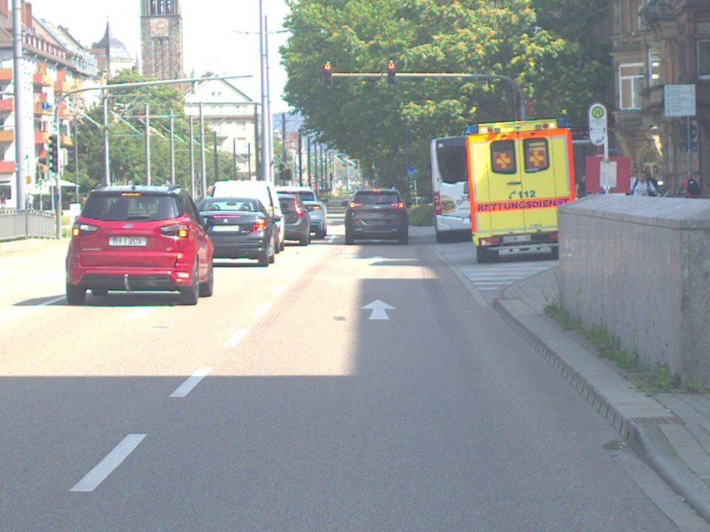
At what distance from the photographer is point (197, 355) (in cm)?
2274

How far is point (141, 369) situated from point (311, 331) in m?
5.83

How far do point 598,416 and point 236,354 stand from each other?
273 inches

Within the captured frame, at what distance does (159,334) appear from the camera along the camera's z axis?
85.9 ft

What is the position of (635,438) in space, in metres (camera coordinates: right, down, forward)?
(1.74, 1.06, 15.04)

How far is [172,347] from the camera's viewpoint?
24.0m

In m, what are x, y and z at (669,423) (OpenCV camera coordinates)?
(1.91, 0.95, 14.76)

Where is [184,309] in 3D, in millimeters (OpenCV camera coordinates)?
(-2177, 555, 31021)

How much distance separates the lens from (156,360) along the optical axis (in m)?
22.0

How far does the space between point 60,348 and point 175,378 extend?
3.88 metres

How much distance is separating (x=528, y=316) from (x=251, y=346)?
6061 millimetres

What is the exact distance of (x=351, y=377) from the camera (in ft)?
66.5

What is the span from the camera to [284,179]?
196 ft

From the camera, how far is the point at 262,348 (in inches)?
935

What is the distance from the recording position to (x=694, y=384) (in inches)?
676

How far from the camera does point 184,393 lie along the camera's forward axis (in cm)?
1854

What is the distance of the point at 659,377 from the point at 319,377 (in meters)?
3.38

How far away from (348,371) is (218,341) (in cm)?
446
